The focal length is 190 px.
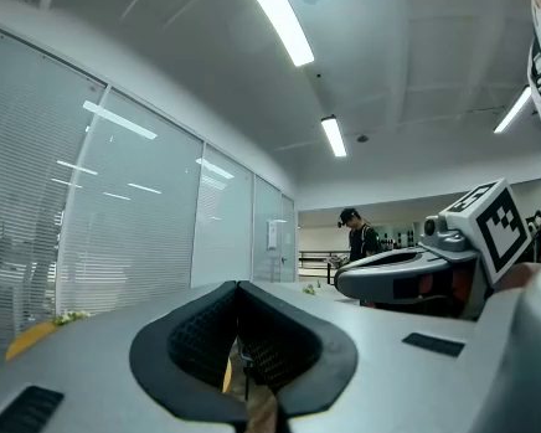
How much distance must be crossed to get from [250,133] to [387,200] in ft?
11.932

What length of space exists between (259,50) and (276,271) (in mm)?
3747

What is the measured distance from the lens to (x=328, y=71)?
8.352 feet

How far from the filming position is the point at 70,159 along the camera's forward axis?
0.782 metres

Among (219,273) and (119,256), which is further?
(219,273)

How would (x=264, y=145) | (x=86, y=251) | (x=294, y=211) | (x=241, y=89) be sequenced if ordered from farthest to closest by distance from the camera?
(x=294, y=211) > (x=264, y=145) > (x=241, y=89) > (x=86, y=251)

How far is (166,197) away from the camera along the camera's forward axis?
1540mm

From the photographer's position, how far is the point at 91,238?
3.091 ft

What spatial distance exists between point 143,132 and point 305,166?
14.191 ft

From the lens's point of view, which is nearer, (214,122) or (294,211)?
(214,122)

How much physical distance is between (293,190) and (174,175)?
139.63 inches

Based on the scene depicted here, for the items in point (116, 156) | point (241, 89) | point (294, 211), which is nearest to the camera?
point (116, 156)

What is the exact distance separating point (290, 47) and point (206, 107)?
1278 millimetres

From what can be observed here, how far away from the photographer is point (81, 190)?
0.871 m

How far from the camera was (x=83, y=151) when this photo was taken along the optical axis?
2.829 feet

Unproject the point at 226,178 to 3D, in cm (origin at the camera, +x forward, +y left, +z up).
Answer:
(239.2, 57.9, 51.0)

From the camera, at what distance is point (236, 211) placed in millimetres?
2553

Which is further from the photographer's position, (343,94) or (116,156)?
(343,94)

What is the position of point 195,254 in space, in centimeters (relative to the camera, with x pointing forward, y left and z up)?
(184.4, 77.0, -41.9)

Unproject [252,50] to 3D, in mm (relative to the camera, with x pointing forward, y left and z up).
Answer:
(2055, 154, 2355)

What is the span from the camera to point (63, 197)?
0.768 meters

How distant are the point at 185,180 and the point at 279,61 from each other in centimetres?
228.2

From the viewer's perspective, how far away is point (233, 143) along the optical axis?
258.0 cm
